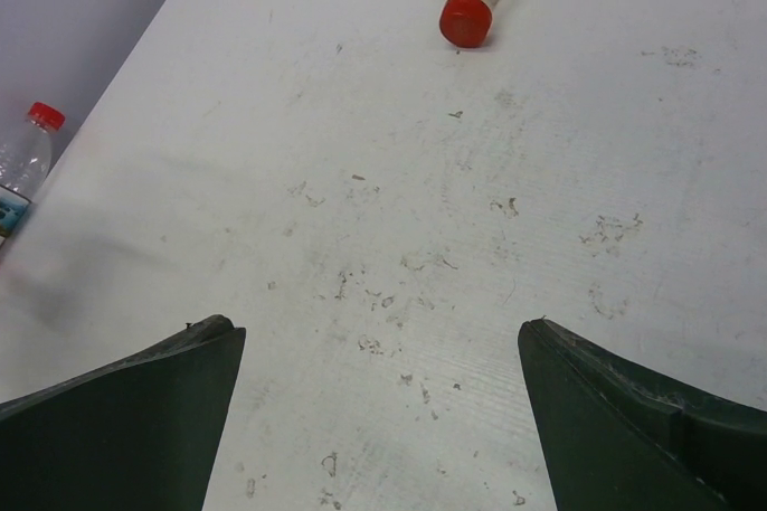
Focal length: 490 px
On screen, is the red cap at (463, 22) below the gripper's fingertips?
No.
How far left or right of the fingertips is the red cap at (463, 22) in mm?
Relative to the jaws, the side-to-side position of the red cap at (463, 22) is 63 mm right.
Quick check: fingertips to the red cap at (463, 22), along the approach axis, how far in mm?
The along-axis distance from the fingertips to the red cap at (463, 22) works out to 313 mm.
